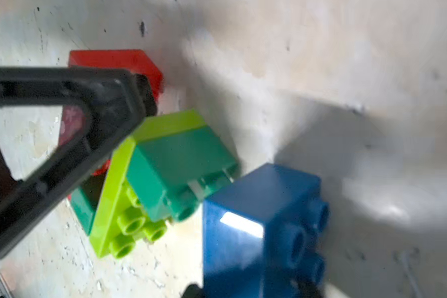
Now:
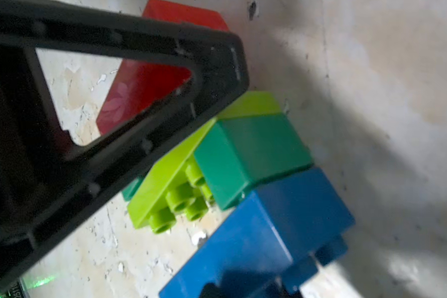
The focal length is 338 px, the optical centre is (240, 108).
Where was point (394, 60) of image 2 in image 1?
[230, 38]
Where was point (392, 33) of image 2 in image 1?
[224, 19]
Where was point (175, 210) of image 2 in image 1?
moved
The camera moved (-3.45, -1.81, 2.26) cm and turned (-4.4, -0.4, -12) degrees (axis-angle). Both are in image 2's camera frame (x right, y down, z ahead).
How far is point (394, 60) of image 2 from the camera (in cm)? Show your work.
Match in image 1: (230, 38)
Lens distortion: small, but non-square pixels can throw off triangulation
Depth by eye ≈ 8.2 cm
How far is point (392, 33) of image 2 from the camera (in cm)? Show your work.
Match in image 1: (224, 19)
Lens distortion: small, but non-square pixels can throw off triangulation
Depth by eye ≈ 8.2 cm
